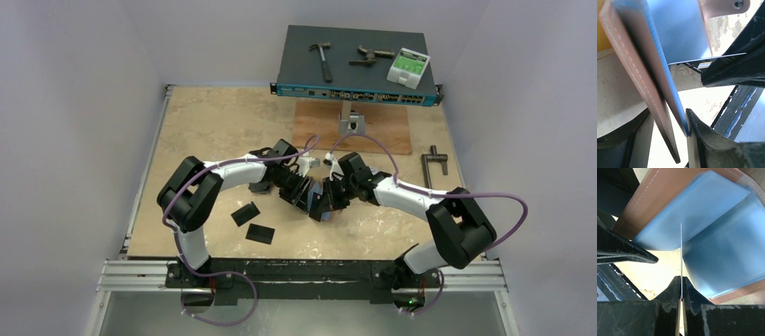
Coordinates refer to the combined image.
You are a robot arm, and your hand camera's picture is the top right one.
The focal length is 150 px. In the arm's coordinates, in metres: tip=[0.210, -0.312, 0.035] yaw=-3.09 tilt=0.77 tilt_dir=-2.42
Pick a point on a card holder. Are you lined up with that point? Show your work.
Card holder: at (627, 60)
Spot straight below the gripper: (655, 100)
Gap right in the picture ≈ -0.054 m
Gap up in the picture ≈ 0.067 m
Picture right, in the arm's axes = (cos(yaw), sin(yaw)) = (cos(-3.09), sin(-3.09)) = (-0.999, -0.052)
Picture up, in the arm's axes = (-sin(yaw), cos(yaw)) = (0.052, -0.999)
Move = gap right × picture right + gap up × picture up = -0.054 × (-0.999, -0.052) + 0.067 × (0.052, -0.999) = (0.057, -0.064) m
Target = tip + move = (0.210, -0.312) + (0.057, -0.064) = (0.267, -0.376) m
Distance to move = √(0.057² + (-0.064)²) = 0.086 m
Lined up (within 0.02 m)? 0.086 ≥ 0.02, so no
